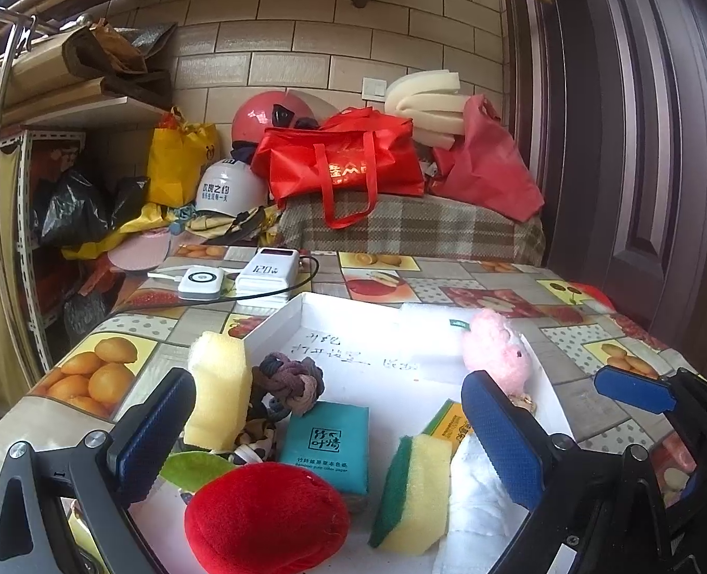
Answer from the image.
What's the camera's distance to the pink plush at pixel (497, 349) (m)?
It's 0.220 m away.

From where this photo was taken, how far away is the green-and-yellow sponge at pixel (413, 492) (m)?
Looks like 0.125 m.

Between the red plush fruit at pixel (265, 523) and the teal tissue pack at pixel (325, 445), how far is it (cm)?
Straight line: 8.2 cm.

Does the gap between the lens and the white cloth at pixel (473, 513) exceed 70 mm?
Yes

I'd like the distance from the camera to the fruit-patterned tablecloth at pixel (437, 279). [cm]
I'd say 58.4 cm.

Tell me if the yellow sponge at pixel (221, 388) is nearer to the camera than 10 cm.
No

